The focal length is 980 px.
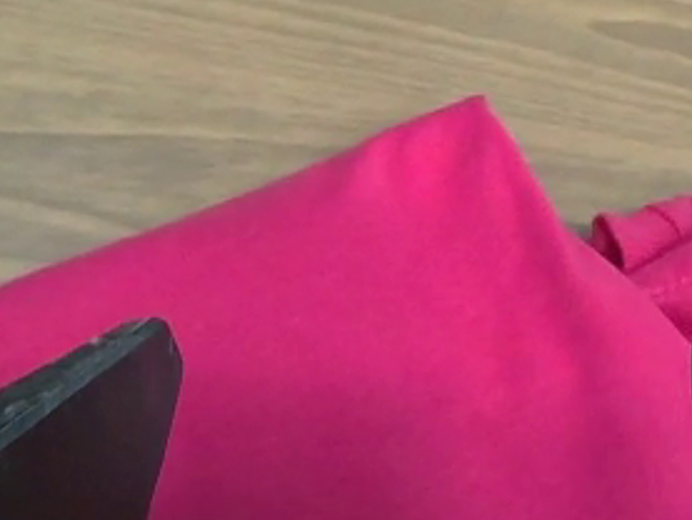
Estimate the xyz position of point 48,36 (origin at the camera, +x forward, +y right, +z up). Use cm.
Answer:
(25.0, -7.3, 5.5)

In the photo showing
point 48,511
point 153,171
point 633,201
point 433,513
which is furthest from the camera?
point 633,201

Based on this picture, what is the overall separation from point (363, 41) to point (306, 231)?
0.059 metres

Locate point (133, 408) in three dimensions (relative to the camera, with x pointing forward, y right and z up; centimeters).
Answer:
(13.9, -2.9, -2.0)

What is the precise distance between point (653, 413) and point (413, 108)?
10.1 centimetres

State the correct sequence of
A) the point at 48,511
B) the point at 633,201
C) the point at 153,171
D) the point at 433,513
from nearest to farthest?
the point at 48,511, the point at 433,513, the point at 153,171, the point at 633,201

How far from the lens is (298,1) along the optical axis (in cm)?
26.5

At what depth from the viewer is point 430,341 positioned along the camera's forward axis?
0.237 meters

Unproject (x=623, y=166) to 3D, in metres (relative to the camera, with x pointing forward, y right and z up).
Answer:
(0.269, 0.078, 0.026)

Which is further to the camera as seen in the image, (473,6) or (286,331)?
(473,6)

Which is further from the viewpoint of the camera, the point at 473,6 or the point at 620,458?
the point at 473,6

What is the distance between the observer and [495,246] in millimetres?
245

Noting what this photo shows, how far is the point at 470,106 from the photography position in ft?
0.850

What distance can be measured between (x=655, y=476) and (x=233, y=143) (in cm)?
13.3

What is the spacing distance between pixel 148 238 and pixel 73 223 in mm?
18

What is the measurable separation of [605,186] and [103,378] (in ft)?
0.575

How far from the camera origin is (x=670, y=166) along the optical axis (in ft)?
0.892

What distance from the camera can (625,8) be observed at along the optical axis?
0.283 m

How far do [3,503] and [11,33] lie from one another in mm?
173

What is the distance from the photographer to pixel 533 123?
267 millimetres

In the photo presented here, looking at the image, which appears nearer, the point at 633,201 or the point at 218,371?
the point at 218,371

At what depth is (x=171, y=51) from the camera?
25.4 centimetres

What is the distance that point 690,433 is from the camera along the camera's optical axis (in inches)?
9.22
